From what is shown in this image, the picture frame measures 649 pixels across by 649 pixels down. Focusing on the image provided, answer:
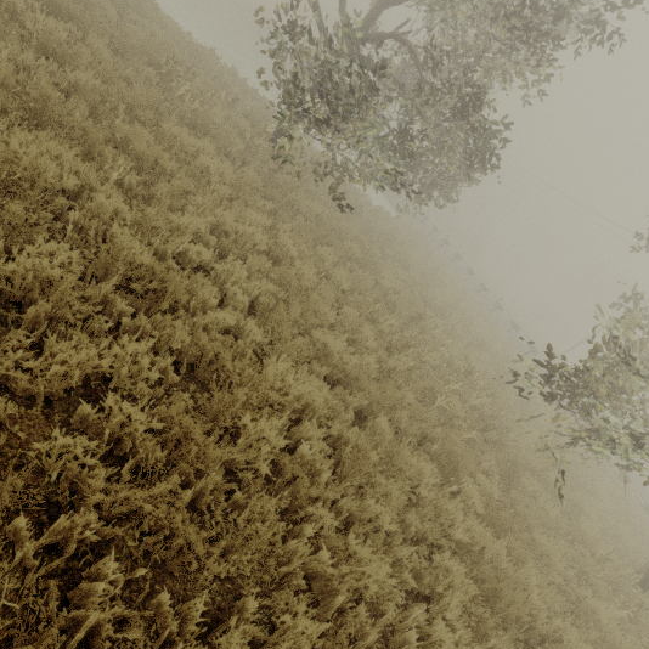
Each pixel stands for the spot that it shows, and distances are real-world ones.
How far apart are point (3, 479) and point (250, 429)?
186 centimetres

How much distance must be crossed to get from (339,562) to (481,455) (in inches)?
215

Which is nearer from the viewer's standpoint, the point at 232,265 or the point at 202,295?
the point at 202,295

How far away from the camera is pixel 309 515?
3.99 meters

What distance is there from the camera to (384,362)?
7934 millimetres

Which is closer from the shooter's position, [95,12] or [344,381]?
[344,381]

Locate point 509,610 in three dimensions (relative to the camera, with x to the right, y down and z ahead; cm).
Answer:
(229, 356, 475)

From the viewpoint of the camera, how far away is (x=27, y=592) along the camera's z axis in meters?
2.01

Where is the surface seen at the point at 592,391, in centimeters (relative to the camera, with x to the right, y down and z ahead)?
(535, 137, 792)

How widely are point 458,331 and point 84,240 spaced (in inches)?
507

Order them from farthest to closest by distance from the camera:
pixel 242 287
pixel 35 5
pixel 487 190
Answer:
pixel 487 190 > pixel 35 5 > pixel 242 287

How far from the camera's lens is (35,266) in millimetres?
3195

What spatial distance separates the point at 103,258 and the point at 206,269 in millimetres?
2021

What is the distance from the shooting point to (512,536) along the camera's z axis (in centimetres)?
599

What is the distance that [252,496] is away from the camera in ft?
11.4

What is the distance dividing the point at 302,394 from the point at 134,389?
207 cm

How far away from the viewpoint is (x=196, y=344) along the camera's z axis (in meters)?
4.72

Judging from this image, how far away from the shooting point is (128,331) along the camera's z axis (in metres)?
4.06

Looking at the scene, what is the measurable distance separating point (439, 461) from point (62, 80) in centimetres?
868

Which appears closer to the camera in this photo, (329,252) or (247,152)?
(329,252)

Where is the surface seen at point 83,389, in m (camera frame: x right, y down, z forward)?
(-2.11, 0.57, 3.31)

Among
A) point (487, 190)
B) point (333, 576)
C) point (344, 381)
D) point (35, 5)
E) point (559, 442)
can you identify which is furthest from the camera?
point (487, 190)

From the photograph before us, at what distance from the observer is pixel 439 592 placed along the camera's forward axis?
448cm
